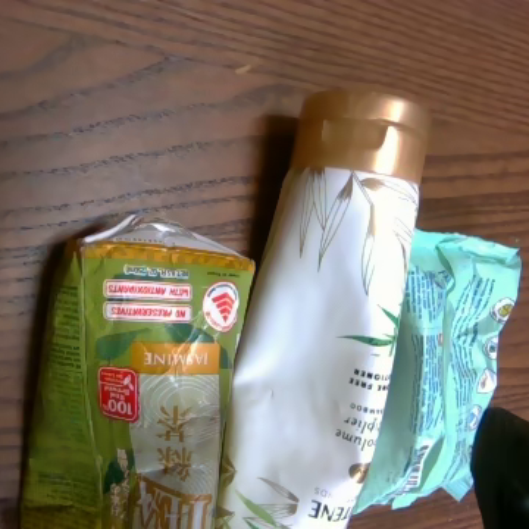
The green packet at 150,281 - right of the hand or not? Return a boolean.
False
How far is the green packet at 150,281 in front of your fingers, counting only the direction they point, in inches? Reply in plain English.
Approximately 2 inches.
